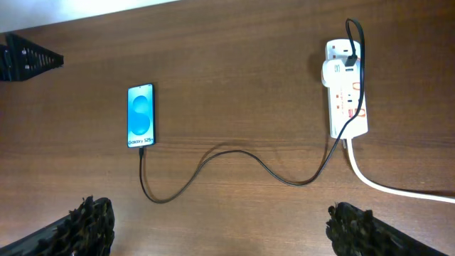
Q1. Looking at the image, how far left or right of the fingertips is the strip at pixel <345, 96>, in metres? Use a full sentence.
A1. In the left-right direction, the strip at pixel <345, 96> is displaced from the claw by 0.237 metres right.

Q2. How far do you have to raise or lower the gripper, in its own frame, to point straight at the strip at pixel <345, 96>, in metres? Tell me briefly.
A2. You'd move 0.063 metres down.

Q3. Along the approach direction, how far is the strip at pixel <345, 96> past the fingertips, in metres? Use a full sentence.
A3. Projected onto the approach axis, the distance from the fingertips to the strip at pixel <345, 96> comes to 0.371 metres.

